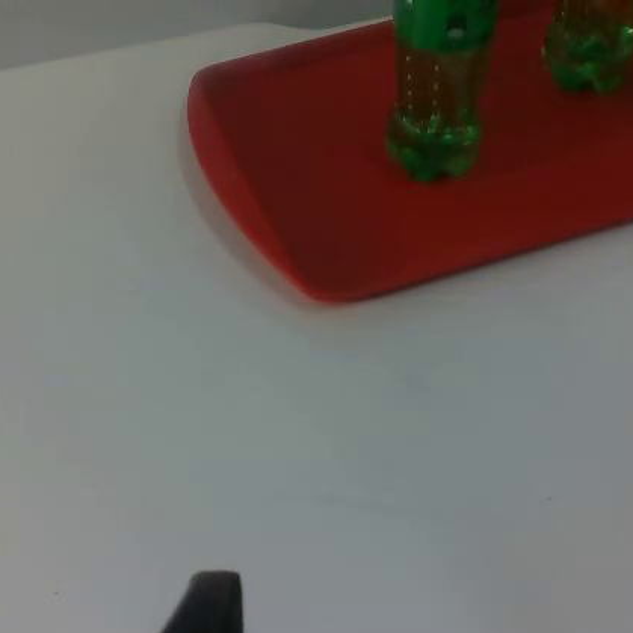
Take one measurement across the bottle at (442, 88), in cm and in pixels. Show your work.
Real span ≈ 4.9 cm
Endpoints: (397, 86), (479, 91)
Span in pixels = √((479 - 397)² + (91 - 86)²) = 82 px
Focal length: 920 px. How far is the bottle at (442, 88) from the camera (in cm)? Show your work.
Distance from the camera = focal length · real span / span in pixels = 920 · 4.9 / 82 = 55.0 cm
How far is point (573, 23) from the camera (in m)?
0.632
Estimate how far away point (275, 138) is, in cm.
63.9
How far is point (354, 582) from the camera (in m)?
0.430
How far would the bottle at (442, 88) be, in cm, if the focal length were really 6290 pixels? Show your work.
Distance from the camera = focal length · real span / span in pixels = 6290 · 4.9 / 82 = 375.9 cm
